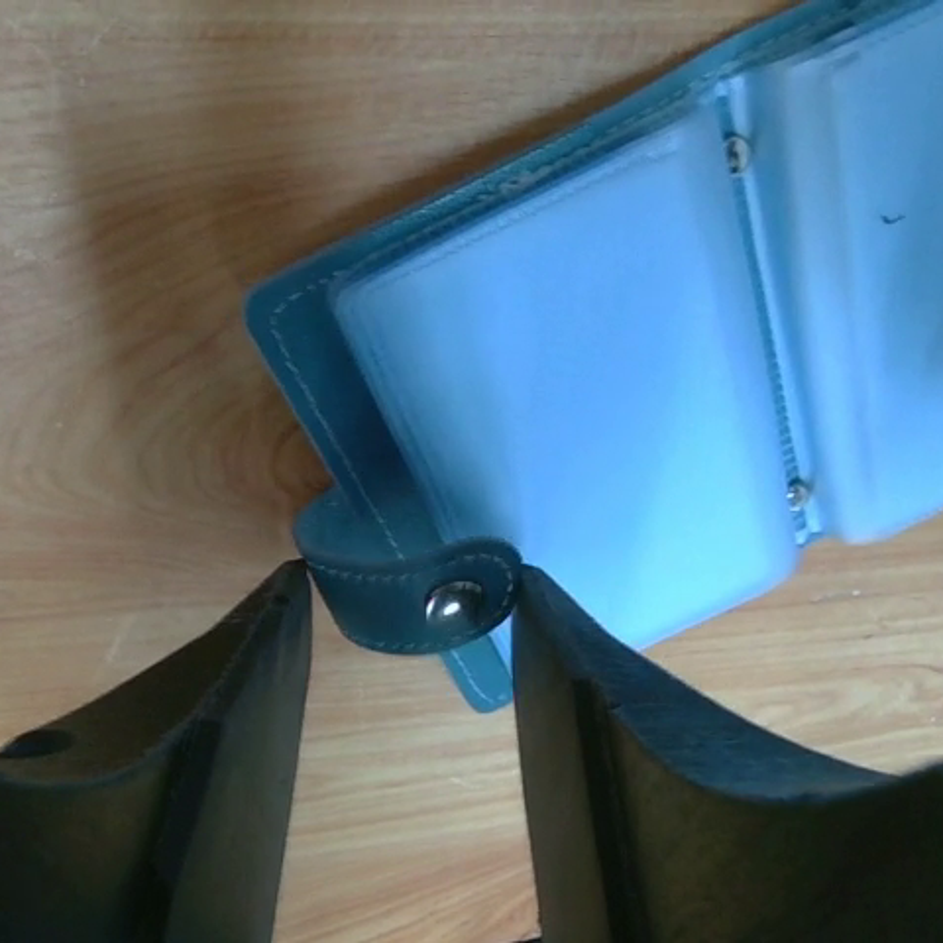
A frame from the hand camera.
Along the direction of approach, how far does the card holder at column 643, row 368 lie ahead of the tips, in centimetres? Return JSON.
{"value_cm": 1.9}

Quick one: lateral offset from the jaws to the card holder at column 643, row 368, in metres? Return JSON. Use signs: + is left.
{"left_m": -0.038}

